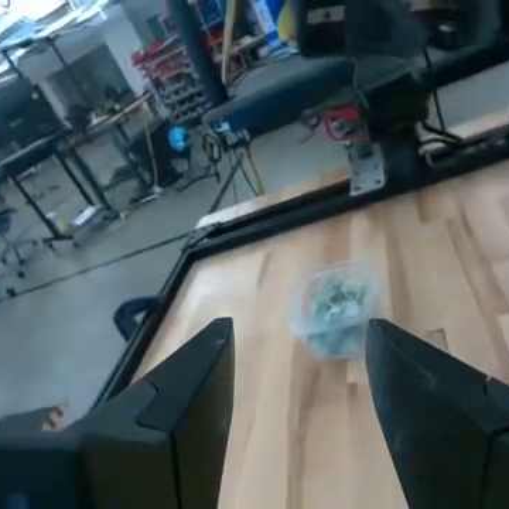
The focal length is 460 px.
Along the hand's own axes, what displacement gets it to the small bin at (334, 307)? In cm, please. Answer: right: 5.5 centimetres, down: 12.5 centimetres, forward: 27.4 centimetres
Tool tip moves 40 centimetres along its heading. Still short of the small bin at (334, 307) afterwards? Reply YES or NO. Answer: NO
